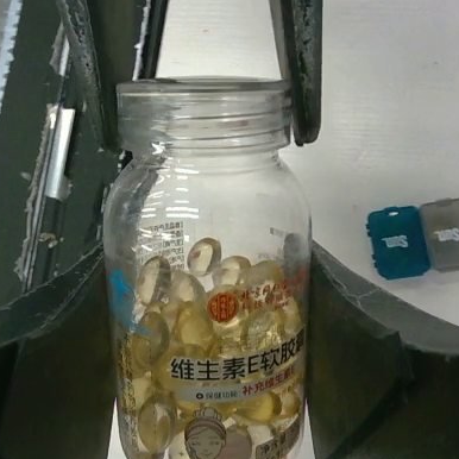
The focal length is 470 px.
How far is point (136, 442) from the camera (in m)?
0.111
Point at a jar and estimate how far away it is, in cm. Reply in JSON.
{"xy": [208, 212], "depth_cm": 9.4}
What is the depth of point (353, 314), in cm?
8.4
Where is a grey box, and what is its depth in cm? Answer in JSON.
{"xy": [451, 234], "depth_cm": 25.5}
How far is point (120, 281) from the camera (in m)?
0.101
